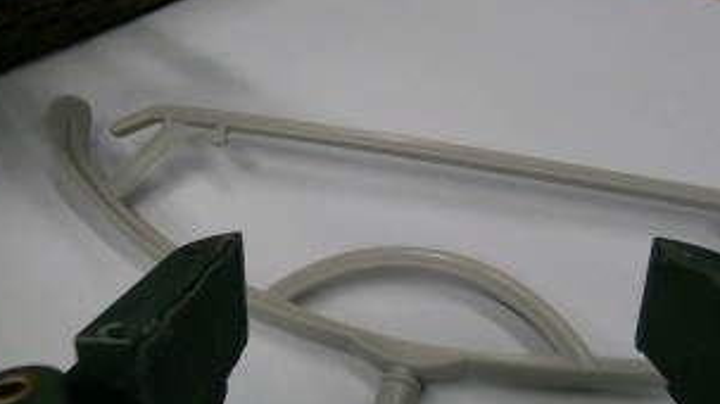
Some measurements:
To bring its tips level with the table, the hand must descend 8.3 centimeters.
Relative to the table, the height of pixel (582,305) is 0.0 centimeters.
